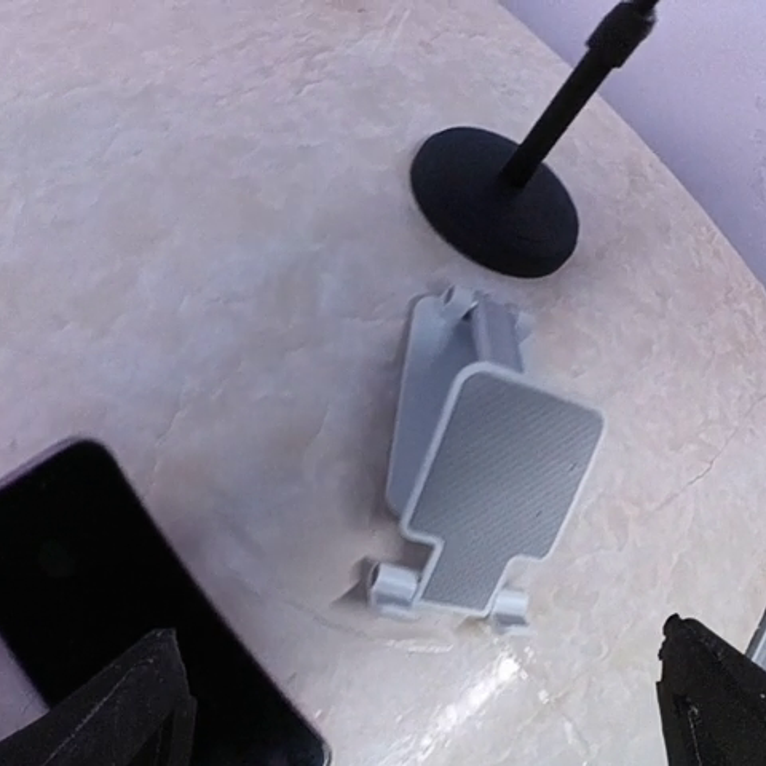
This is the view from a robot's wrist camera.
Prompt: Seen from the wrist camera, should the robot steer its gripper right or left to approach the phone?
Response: Left.

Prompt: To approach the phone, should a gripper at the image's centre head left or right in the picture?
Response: Left.

